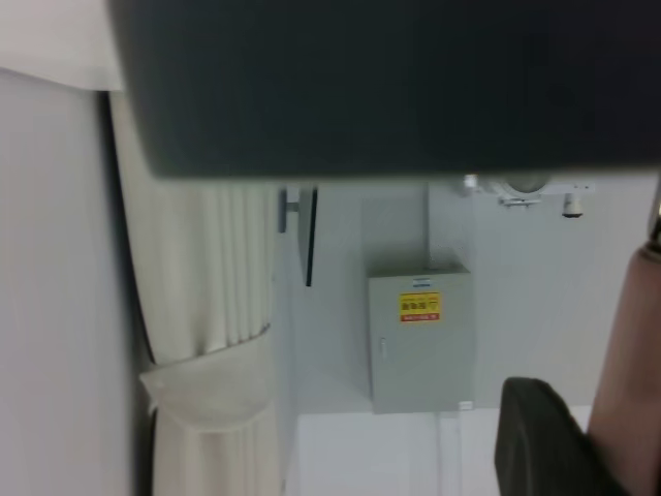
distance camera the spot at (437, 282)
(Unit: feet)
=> 10.3
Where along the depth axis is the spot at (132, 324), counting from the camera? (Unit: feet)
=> 2.6
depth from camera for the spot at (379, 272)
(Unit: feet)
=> 10.4
